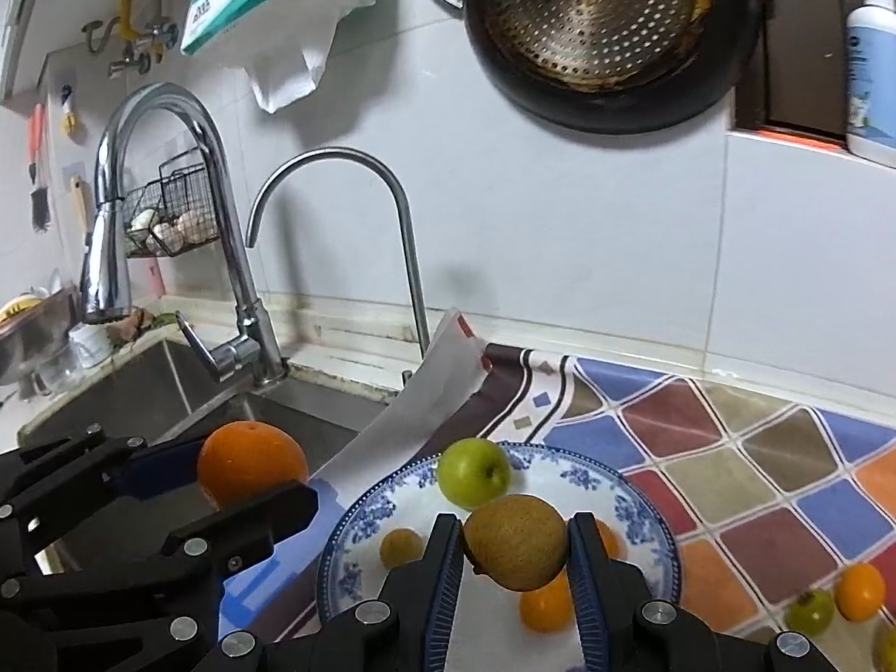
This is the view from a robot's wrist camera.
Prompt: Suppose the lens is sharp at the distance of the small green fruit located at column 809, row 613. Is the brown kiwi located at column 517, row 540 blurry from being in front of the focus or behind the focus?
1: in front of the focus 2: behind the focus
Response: 1

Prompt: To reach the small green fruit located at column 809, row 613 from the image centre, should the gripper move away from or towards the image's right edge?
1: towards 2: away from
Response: 1

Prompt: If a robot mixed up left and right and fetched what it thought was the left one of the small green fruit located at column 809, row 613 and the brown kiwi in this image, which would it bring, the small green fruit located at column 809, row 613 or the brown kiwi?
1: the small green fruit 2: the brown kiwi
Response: 1

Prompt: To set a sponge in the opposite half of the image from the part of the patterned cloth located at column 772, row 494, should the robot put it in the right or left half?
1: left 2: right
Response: 1

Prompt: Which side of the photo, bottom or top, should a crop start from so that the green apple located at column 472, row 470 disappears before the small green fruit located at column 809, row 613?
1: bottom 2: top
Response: 2

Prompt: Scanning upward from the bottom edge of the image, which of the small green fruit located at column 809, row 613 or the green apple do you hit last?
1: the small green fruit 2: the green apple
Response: 2

